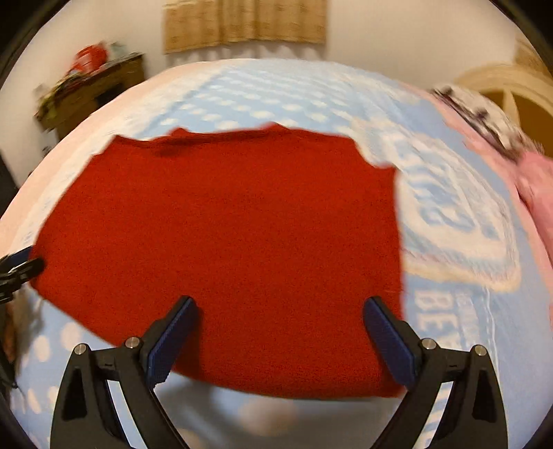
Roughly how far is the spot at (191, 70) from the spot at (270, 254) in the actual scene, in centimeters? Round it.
95 centimeters
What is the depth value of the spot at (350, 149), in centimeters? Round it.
22 centimeters
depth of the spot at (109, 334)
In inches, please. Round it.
4 inches
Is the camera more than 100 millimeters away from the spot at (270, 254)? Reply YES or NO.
YES
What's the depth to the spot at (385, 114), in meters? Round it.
0.35 meters
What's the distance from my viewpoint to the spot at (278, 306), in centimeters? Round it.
12 centimeters
